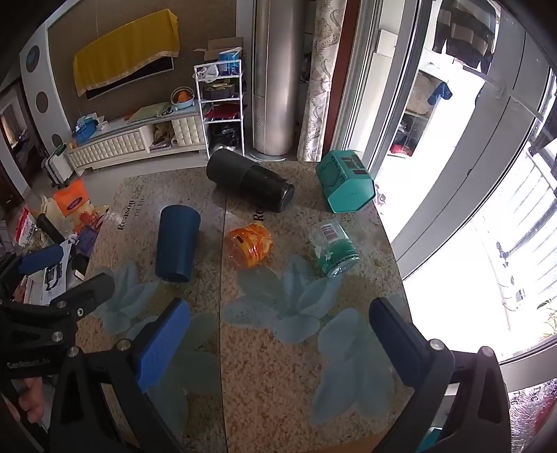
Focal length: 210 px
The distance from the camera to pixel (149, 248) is 0.364 meters.
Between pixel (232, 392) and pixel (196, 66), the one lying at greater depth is pixel (196, 66).
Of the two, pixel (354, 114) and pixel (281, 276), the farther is pixel (354, 114).
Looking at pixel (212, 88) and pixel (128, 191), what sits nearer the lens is pixel (128, 191).
